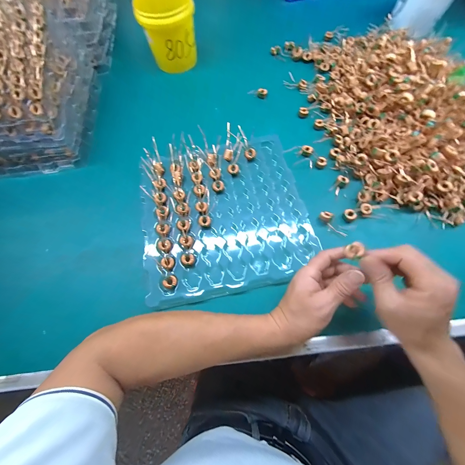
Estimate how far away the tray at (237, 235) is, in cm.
36.8
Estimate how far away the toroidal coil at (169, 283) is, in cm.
32.6
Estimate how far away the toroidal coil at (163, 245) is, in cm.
34.8
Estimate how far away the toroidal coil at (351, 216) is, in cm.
36.6
